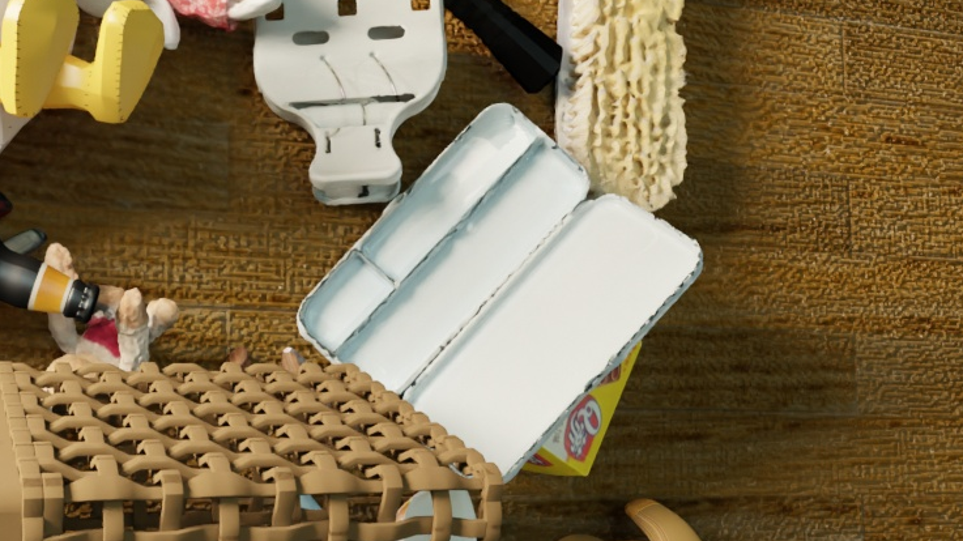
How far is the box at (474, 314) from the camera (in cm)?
76.6
